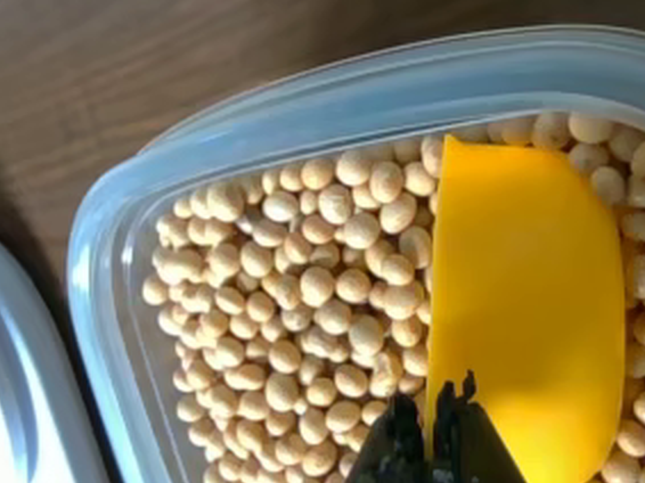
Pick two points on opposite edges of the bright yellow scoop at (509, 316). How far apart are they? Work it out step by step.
True span ≈ 2.9 cm
Edges: (433, 313), (622, 322)
Apparent span = √((622 - 433)² + (322 - 313)²) = 189 px
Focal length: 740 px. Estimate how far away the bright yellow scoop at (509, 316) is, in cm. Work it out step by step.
Depth = focal length × true span / apparent span = 740 × 2.9 / 189 = 11.4 cm
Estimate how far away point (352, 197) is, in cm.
13.9
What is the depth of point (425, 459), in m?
0.083
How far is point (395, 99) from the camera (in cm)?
11.0
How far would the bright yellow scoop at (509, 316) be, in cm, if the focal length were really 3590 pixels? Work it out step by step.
Depth = focal length × true span / apparent span = 3590 × 2.9 / 189 = 55.1 cm
